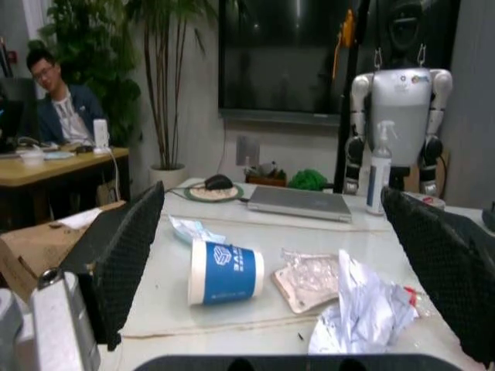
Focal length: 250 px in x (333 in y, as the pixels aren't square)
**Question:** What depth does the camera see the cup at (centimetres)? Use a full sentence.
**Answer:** The camera sees the cup at a depth of 39.5 centimeters.

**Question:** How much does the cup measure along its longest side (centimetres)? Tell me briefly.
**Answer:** The maximum extent of the cup is roughly 12.1 centimeters.

